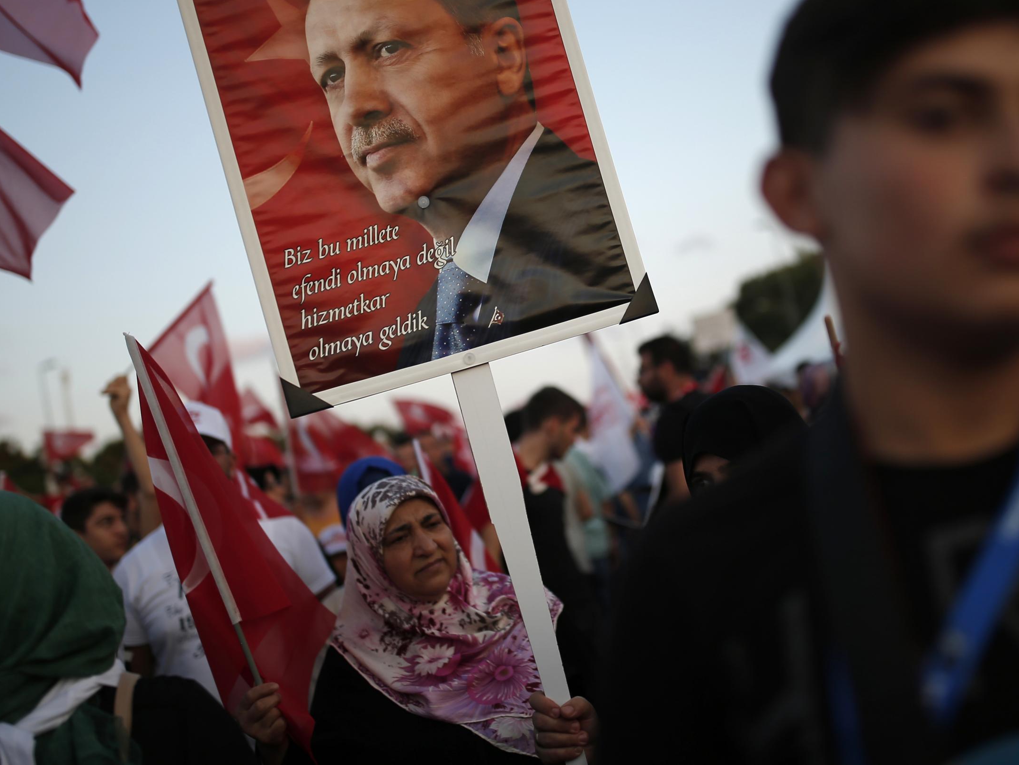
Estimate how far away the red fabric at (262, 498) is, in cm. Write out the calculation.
Edges: (236, 469), (289, 516)
Real span ≈ 37.6 cm
Span in pixels = √((289 − 236)² + (516 − 469)²) = 71 px
Focal length ≈ 930 px
Distance from the camera = focal length × real span / span in pixels = 930 × 37.6 / 71 = 492.5 cm
